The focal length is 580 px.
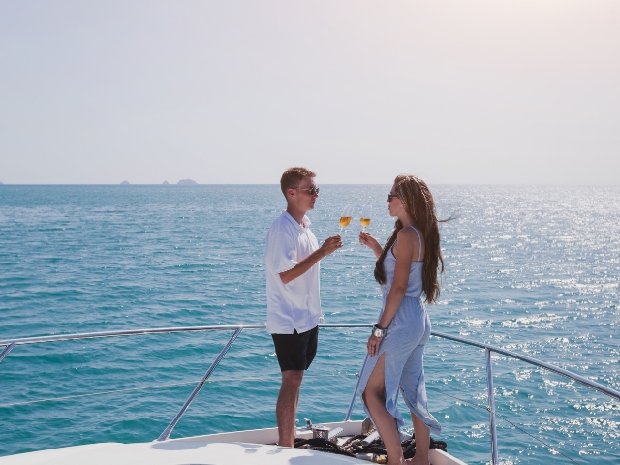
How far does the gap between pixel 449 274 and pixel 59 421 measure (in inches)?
737

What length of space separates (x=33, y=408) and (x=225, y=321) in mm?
6532

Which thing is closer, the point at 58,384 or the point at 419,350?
the point at 419,350

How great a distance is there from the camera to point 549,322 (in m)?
15.9

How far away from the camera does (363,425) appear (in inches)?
147

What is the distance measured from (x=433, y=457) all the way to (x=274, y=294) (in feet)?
4.30

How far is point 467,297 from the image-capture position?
19211 mm

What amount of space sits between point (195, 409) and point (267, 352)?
3223 millimetres

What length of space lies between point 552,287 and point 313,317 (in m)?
20.3

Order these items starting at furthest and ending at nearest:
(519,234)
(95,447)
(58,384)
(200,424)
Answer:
(519,234) → (58,384) → (200,424) → (95,447)

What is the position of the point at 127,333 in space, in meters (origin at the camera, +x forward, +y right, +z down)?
(3.16, -1.00, 0.56)

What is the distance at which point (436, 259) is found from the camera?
3.05 meters

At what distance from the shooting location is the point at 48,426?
329 inches

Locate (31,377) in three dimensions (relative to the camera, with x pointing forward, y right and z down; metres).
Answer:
(10.64, -5.15, 2.68)

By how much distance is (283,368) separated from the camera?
3.37 metres

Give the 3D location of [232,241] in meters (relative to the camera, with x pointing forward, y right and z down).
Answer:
(35.78, -4.82, 0.57)

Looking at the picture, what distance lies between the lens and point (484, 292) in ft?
66.7

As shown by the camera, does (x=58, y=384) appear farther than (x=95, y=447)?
Yes

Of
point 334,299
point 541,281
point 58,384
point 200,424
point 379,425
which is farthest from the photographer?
point 541,281

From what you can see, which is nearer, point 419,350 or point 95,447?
point 95,447

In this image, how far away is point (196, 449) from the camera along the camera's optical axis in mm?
2391

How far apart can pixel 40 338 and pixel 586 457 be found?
7961 millimetres

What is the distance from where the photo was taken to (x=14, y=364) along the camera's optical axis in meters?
11.4
